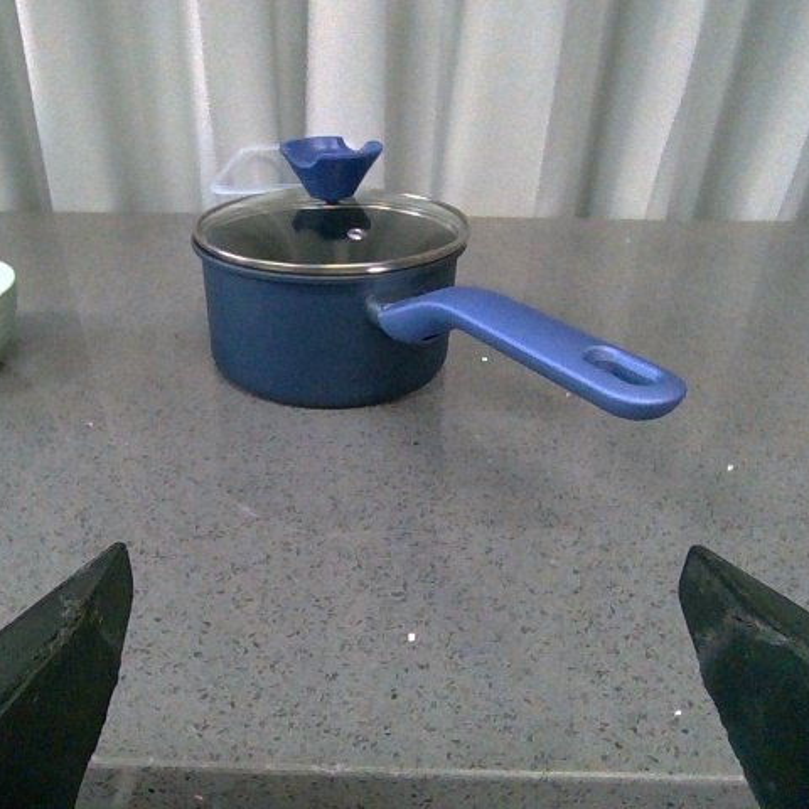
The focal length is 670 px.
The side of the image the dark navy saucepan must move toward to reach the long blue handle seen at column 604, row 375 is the right.
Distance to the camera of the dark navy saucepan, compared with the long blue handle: farther.
